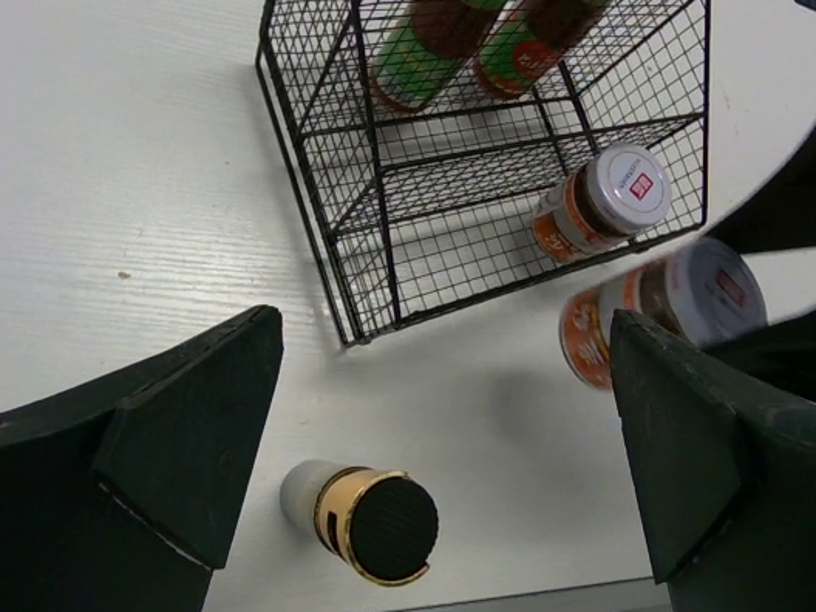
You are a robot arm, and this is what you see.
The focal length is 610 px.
Of the basket located at x=416, y=203 and the white-lidded jar located at x=618, y=195, nearest the camera position is the white-lidded jar.
For the white-lidded jar located at x=618, y=195, the width is 5.9 centimetres.
Taking its longest dimension, the white-lidded jar located at x=618, y=195 measures about 10.6 centimetres.
